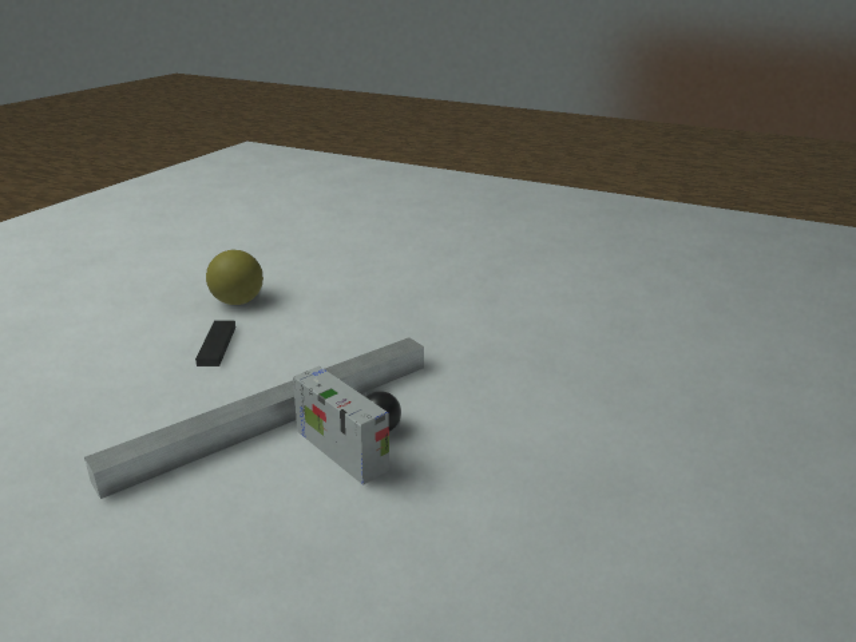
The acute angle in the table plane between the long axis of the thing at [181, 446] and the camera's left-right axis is 39 deg.
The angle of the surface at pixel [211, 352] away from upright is 88 deg.
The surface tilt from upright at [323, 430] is 0 deg.
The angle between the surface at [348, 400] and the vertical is 90 deg.
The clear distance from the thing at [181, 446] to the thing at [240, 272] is 0.171 m.
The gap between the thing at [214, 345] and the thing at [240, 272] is 0.031 m.
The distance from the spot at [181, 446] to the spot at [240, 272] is 0.243 m.
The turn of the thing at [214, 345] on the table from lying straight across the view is 88 deg.
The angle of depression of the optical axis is 28 deg.
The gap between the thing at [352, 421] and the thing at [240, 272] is 0.209 m.
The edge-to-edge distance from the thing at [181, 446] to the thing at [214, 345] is 0.090 m.
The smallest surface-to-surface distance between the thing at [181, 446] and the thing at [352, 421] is 0.014 m.
